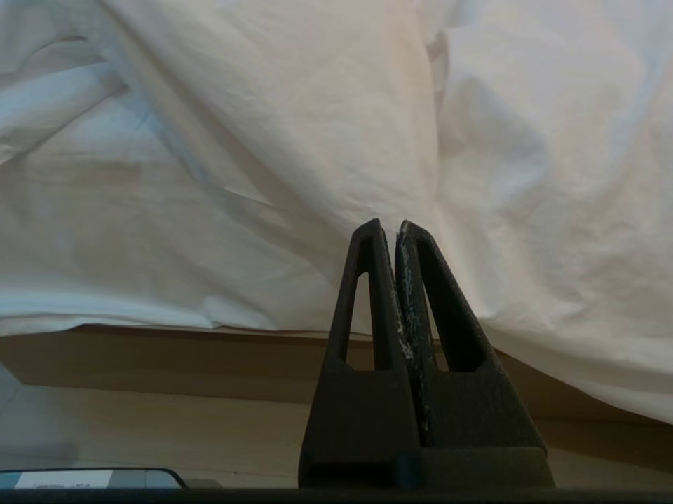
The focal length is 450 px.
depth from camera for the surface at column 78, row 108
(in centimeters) 45.7cm
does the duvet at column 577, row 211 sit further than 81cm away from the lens No
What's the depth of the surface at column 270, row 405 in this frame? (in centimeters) 81.1cm
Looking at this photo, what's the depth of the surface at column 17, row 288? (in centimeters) 58.7cm
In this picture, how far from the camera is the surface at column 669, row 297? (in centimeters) 34.5cm
